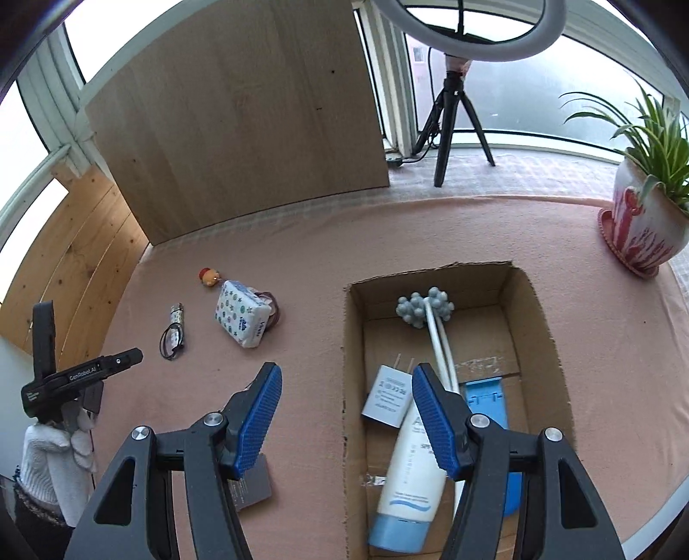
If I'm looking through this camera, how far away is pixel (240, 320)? ~279 mm
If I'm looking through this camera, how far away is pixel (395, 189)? ~404 mm
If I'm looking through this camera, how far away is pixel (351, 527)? ~133 mm
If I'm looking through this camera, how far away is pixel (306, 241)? ~376 mm
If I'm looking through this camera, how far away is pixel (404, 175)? ~422 mm
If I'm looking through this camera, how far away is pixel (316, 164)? ~389 mm
